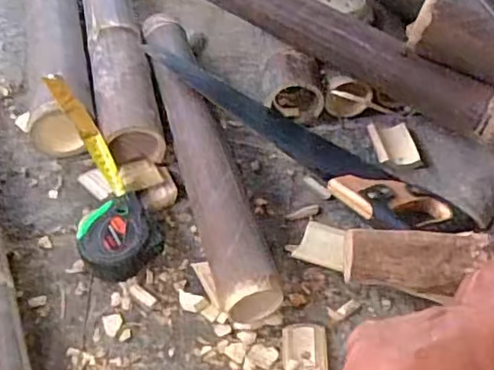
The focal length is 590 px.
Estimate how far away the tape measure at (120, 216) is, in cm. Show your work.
Endpoints: (43, 78), (153, 259)
Physical span ≈ 24.1 cm
Span in pixels = √((153 - 43)² + (259 - 78)²) = 212 px
Depth = focal length · physical span / span in pixels = 590 · 24.1 / 212 = 67.1 cm
